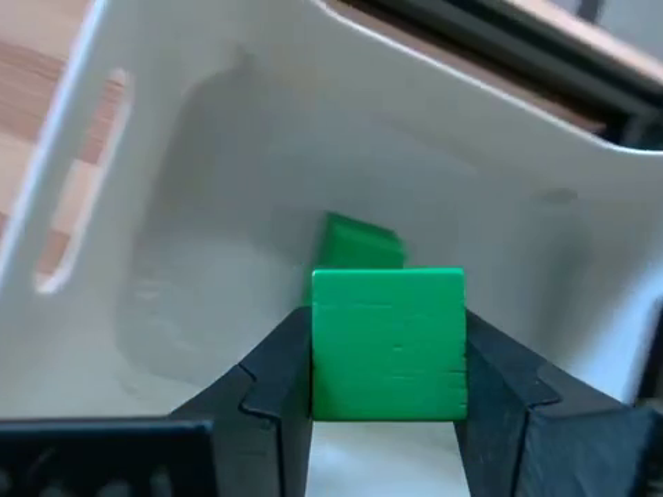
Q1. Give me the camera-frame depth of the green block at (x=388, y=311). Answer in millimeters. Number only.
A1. 88

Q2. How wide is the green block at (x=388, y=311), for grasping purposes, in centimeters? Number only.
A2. 2.9

